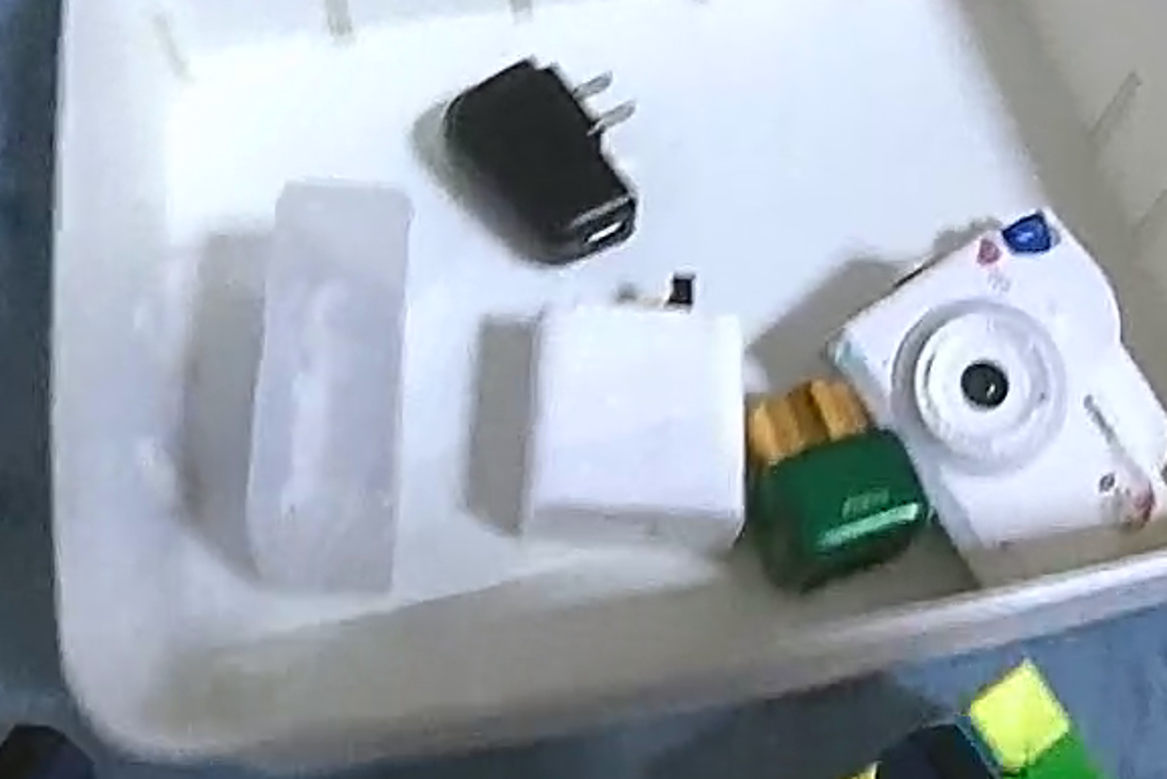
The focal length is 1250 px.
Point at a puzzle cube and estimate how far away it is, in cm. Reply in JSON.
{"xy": [1046, 777], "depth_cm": 23.1}
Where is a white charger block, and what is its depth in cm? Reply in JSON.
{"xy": [632, 431], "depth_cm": 29.3}
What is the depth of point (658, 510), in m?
0.285
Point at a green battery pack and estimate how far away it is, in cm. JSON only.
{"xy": [844, 494], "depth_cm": 27.6}
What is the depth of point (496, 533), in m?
0.314
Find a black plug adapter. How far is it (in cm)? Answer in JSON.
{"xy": [541, 158], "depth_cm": 33.6}
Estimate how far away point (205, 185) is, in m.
0.360
